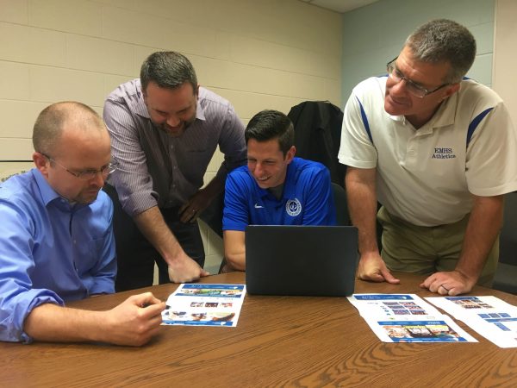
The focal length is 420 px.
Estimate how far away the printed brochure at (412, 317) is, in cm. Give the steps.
Opposite edges: (347, 298), (476, 341)
Actual span ≈ 37.2 cm
Apparent span = sqrt((476 - 347)^2 + (341 - 298)^2) = 136 px
Depth = focal length * actual span / apparent span = 420 * 37.2 / 136 = 114.9 cm
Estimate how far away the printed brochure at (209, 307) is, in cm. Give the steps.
Opposite edges: (165, 303), (242, 305)
Actual span ≈ 22.7 cm
Apparent span = sqrt((242 - 165)^2 + (305 - 303)^2) = 77 px
Depth = focal length * actual span / apparent span = 420 * 22.7 / 77 = 123.8 cm
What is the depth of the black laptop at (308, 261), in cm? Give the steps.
Opposite edges: (245, 261), (358, 261)
Actual span ≈ 34.2 cm
Apparent span = 358 - 245 = 113 px
Depth = focal length * actual span / apparent span = 420 * 34.2 / 113 = 127.1 cm
